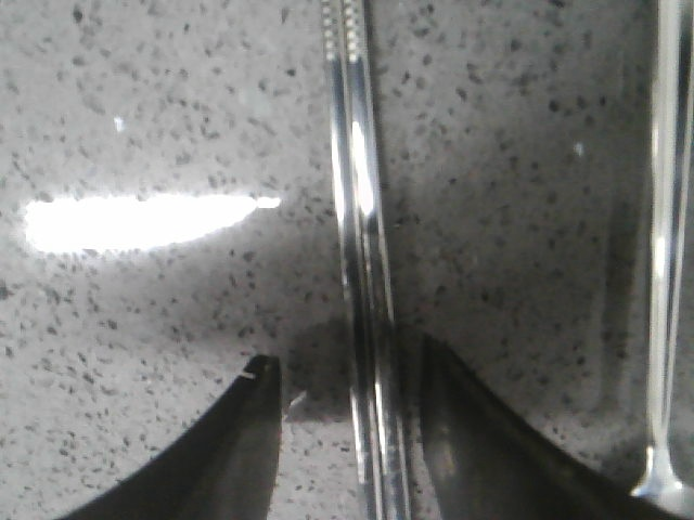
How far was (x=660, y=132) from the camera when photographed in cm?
11.1

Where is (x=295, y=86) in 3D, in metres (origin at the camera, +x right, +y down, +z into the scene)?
(-0.010, -0.033, 0.109)

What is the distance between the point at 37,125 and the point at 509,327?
0.111 m

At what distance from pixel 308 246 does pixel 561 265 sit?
0.057m

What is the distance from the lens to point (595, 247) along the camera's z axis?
119 mm

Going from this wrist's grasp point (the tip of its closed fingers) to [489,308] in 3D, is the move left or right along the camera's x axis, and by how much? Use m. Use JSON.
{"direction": "right", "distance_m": 0.031}

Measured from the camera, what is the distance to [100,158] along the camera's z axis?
11.3 cm

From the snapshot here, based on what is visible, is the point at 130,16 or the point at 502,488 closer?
the point at 502,488

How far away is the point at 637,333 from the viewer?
0.125 meters

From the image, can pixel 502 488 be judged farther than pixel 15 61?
No

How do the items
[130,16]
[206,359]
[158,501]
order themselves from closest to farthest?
[158,501] < [130,16] < [206,359]

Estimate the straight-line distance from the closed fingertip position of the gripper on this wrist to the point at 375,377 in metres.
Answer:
0.011

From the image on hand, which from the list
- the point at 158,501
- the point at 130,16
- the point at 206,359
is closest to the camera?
the point at 158,501

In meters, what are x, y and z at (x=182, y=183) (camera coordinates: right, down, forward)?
(-0.034, -0.014, 0.114)

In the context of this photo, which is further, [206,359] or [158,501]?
[206,359]

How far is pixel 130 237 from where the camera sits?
11.8cm

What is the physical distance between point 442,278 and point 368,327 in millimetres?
20

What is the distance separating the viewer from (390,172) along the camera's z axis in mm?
114

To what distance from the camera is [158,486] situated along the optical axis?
69mm

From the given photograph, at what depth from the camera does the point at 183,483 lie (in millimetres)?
69

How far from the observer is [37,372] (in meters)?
0.128

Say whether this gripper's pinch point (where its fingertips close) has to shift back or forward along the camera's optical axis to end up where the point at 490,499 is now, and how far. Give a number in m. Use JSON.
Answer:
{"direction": "back", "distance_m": 0.044}

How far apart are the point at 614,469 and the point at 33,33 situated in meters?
0.164

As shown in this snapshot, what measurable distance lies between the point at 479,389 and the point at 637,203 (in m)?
0.057

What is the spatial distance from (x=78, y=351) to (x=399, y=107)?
92 mm

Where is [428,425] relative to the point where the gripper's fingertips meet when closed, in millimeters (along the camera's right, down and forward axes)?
(15, 5, -5)

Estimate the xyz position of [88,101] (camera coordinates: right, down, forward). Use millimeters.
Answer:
(-52, -30, 109)
